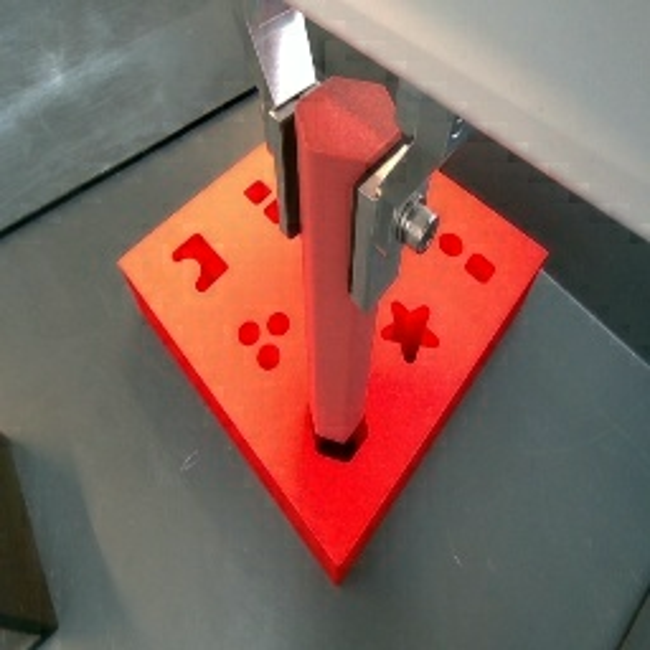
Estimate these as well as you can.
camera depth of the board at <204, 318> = 10.7in
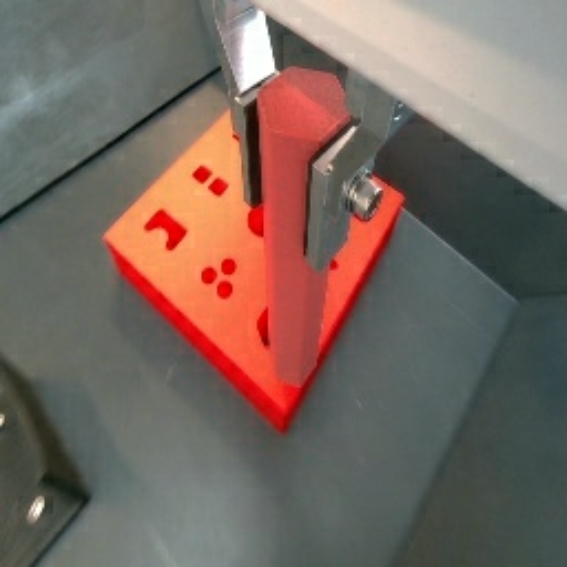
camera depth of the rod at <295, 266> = 6.2in
